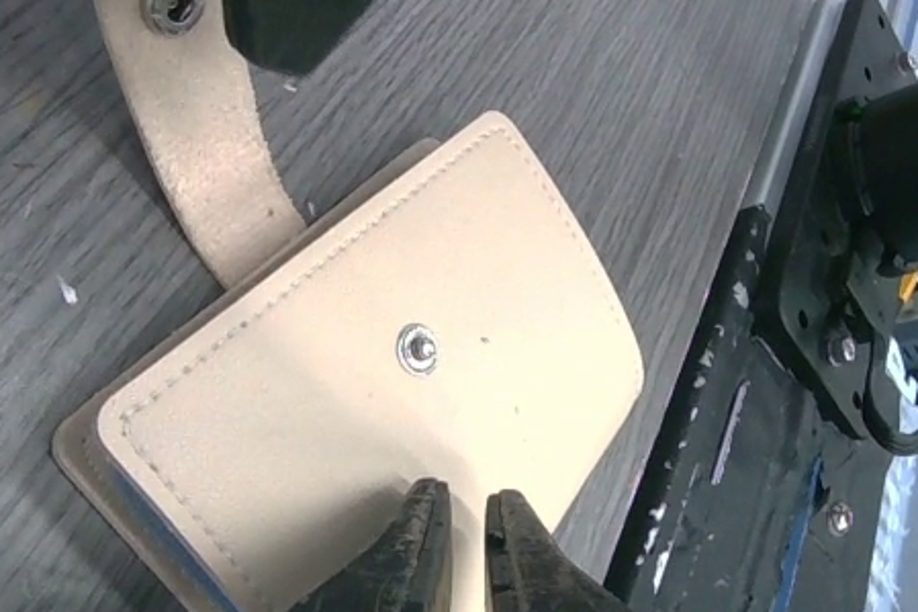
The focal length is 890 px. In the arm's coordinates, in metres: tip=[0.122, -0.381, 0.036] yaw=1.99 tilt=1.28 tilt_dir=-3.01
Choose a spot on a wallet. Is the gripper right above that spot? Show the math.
Wallet: at (422, 353)
Going straight down, the gripper lands at: (383, 519)
Error right in the picture ≈ -0.008 m (measured in the arm's xy plane; from this camera angle, the point appears right of the landing spot)
Error up in the picture ≈ 0.026 m
Picture right, in the arm's axes = (cos(yaw), sin(yaw)) = (cos(1.99), sin(1.99)) = (-0.407, 0.913)
Picture up, in the arm's axes = (-sin(yaw), cos(yaw)) = (-0.913, -0.407)
Move = error right × picture right + error up × picture up = -0.008 × (-0.407, 0.913) + 0.026 × (-0.913, -0.407) = (-0.020, -0.018) m
Target = tip + move = (0.122, -0.381) + (-0.020, -0.018) = (0.102, -0.399) m
Length of the move = √((-0.020)² + (-0.018)²) = 0.027 m
Lined up (within 0.02 m)? 0.027 ≥ 0.02, so no
